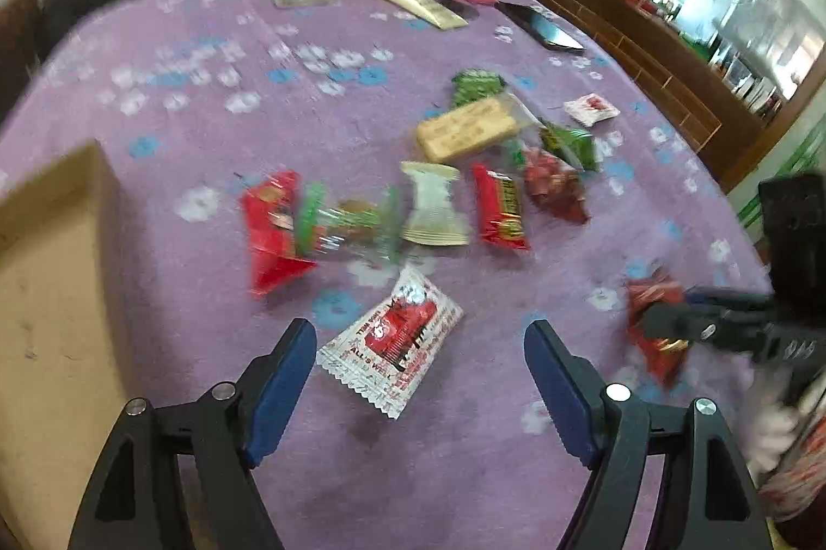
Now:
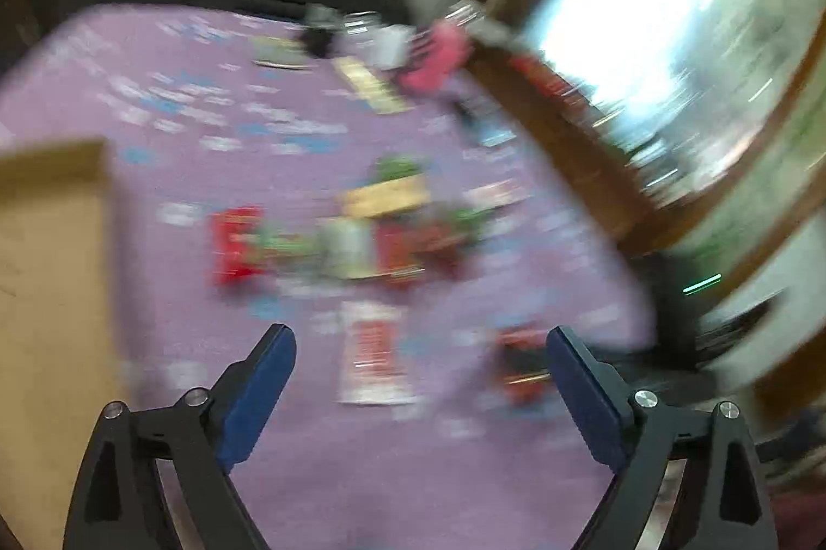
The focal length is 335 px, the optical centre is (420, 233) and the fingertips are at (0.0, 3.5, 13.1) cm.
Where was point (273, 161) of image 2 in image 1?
[312, 108]
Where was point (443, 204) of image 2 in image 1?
[539, 124]
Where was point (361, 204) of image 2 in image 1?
[440, 138]
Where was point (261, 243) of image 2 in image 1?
[308, 220]
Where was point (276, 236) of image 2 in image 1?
[328, 206]
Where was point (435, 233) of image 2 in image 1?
[542, 164]
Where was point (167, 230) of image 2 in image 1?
[187, 228]
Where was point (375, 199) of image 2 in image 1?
[457, 129]
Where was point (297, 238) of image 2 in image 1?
[355, 205]
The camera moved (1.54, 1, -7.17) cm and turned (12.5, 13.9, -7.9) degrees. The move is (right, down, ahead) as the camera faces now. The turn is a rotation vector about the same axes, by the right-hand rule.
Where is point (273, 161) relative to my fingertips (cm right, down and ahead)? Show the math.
Match in image 1: (312, 108)
Lens distortion: too large to triangulate
Depth ~ 29.0 cm
Right of the camera ~ -13.9 cm
Down from the camera ~ -6.9 cm
From the fingertips = (right, down, depth) - fingertips = (-13.9, -6.9, 29.0) - (0.0, 3.5, 13.1) = (-13.9, -10.4, 15.9) cm
Between the fingers? no
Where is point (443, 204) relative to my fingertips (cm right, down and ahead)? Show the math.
Match in image 1: (539, 124)
Lens distortion: too large to triangulate
Depth ~ 37.7 cm
Right of the camera = (x - centre x) * depth / focal length = (443 - 420) * 37.7 / 335 = 2.6 cm
Down from the camera = (y - centre y) * depth / focal length = (204 - 233) * 37.7 / 335 = -3.3 cm
From the fingertips = (right, down, depth) - fingertips = (2.6, -3.3, 37.7) - (0.0, 3.5, 13.1) = (2.6, -6.8, 24.6) cm
Between the fingers? no
